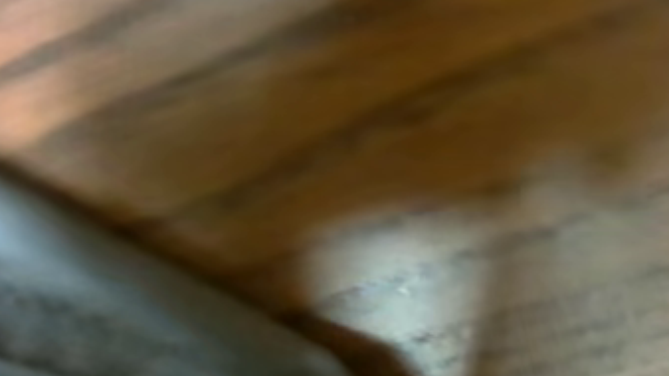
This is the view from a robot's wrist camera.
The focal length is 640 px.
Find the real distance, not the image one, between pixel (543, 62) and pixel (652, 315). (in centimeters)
3.5 cm
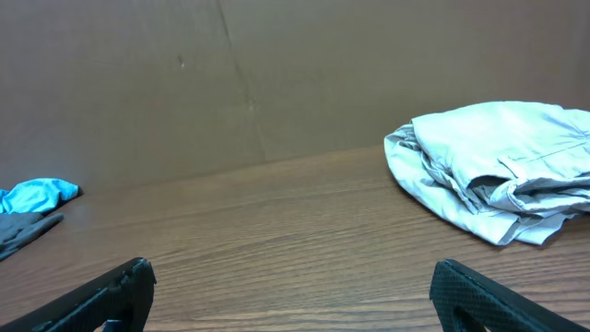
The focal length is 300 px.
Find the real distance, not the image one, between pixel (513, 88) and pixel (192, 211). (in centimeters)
63.8 cm
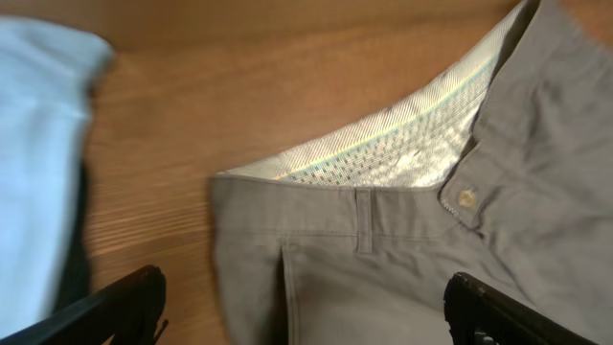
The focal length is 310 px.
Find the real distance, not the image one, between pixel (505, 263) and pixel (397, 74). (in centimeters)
19.5 cm
